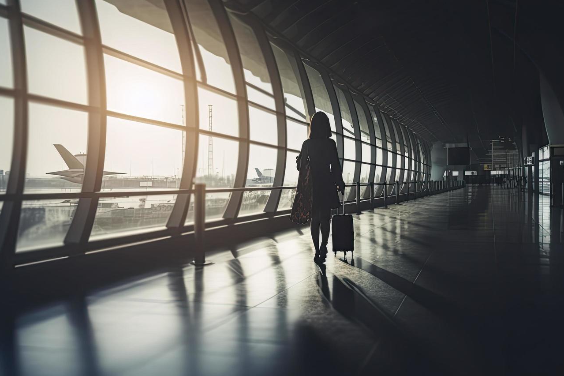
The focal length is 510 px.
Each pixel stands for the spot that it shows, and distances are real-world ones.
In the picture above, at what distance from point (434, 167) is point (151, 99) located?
161ft

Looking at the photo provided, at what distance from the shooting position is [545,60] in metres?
22.1

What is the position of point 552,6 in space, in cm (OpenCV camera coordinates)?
(829, -557, 1559)

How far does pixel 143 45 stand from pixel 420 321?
49.9m

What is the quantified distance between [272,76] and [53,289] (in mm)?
8709

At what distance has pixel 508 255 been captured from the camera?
6832 millimetres

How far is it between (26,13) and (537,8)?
1535 cm

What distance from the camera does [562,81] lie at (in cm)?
2436

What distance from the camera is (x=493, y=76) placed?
2711 cm

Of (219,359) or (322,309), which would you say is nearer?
(219,359)

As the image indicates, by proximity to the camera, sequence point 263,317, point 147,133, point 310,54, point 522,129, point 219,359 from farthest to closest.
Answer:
point 147,133 → point 522,129 → point 310,54 → point 263,317 → point 219,359

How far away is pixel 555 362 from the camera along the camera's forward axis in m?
2.73

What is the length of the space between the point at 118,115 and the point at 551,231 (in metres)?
8.37

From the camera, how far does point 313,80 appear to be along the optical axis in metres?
23.2

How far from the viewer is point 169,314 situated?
395 centimetres

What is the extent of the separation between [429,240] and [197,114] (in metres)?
4.57

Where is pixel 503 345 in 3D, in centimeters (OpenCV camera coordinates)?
(134, 95, 306)

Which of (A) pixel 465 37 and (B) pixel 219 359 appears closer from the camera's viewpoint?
(B) pixel 219 359

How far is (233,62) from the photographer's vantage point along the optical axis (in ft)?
35.7

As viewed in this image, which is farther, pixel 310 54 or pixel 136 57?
pixel 310 54

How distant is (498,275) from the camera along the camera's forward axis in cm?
542

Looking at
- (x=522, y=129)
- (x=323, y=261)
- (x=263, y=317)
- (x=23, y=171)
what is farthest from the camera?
(x=522, y=129)

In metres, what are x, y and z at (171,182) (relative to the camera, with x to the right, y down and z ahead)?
(-16.48, -0.75, 76.31)
